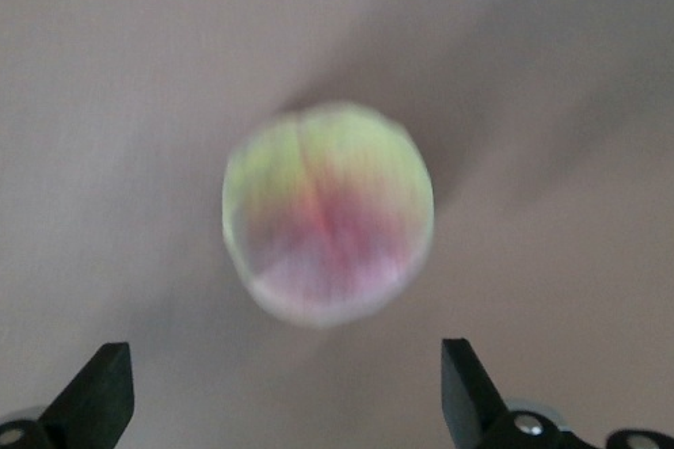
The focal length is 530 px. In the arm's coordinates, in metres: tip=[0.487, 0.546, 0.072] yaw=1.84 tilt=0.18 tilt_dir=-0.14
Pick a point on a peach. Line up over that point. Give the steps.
Peach: pixel (328, 215)
Where the gripper would land: (294, 315)
Gap right in the picture ≈ 0.014 m
Gap up in the picture ≈ 0.042 m
Picture right, in the arm's axes = (cos(yaw), sin(yaw)) = (cos(1.84), sin(1.84)) = (-0.266, 0.964)
Picture up, in the arm's axes = (-sin(yaw), cos(yaw)) = (-0.964, -0.266)
Move = gap right · picture right + gap up · picture up = 0.014 · (-0.266, 0.964) + 0.042 · (-0.964, -0.266) = (-0.044, 0.002) m
Goal = tip + move = (0.487, 0.546) + (-0.044, 0.002) = (0.443, 0.548) m
Length of the move = √((-0.044)² + 0.002²) = 0.044 m
Lined up to begin with (within 0.02 m)? 0.044 ≥ 0.02, so no
